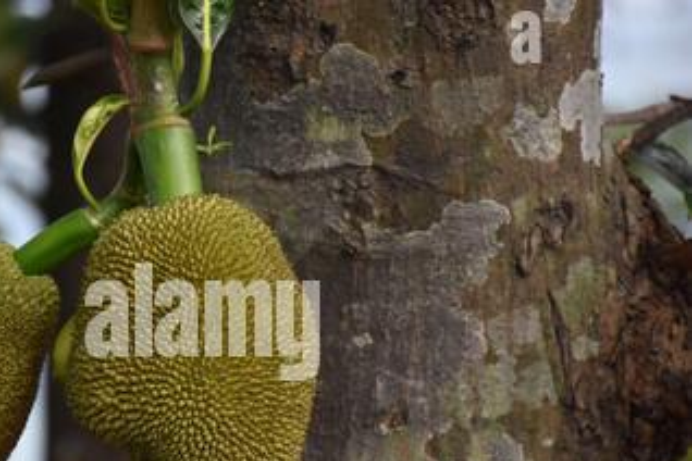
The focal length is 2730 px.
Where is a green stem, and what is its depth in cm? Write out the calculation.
Location: (81, 225)
Edge pixels: (22, 270), (140, 177)
Apparent size = sqrt((140 - 22)^2 + (270 - 177)^2) = 150 px
Real size: about 9.9 cm
Distance from the camera = focal length * real size / apparent size = 2730 * 9.9 / 150 = 180.2 cm
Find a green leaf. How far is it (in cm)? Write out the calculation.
Location: (92, 133)
Edge pixels: (77, 185), (109, 94)
Apparent size = sqrt((109 - 77)^2 + (185 - 94)^2) = 96 px
Real size: about 6.3 cm
Distance from the camera = focal length * real size / apparent size = 2730 * 6.3 / 96 = 179.2 cm
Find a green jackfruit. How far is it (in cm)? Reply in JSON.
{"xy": [201, 392], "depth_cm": 163.2}
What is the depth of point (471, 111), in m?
1.763
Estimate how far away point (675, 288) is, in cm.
185.6
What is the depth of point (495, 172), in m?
1.766
